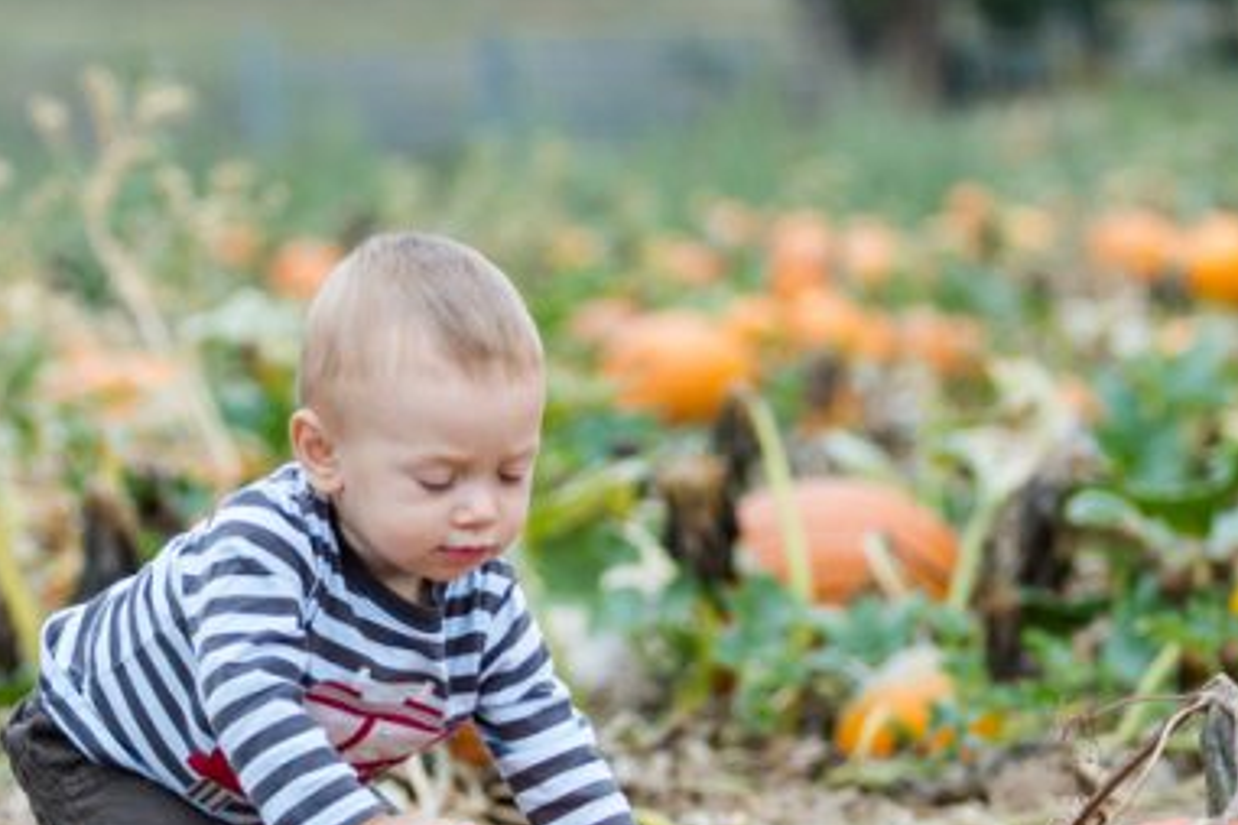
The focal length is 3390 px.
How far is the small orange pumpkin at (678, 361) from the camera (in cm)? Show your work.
Edges: (602, 367), (754, 367)
Actual size ≈ 36.0 cm
Size in the image = 754 - 602 = 152 px
Depth = focal length · actual size / size in the image = 3390 · 36.0 / 152 = 802.9 cm
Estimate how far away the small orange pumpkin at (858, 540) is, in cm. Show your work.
Edges: (738, 543), (958, 543)
Actual size ≈ 36.6 cm
Size in the image = 958 - 738 = 220 px
Depth = focal length · actual size / size in the image = 3390 · 36.6 / 220 = 564.0 cm
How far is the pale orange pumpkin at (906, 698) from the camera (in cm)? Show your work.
Edges: (836, 720), (963, 720)
Actual size ≈ 18.8 cm
Size in the image = 963 - 836 = 127 px
Depth = focal length · actual size / size in the image = 3390 · 18.8 / 127 = 501.8 cm
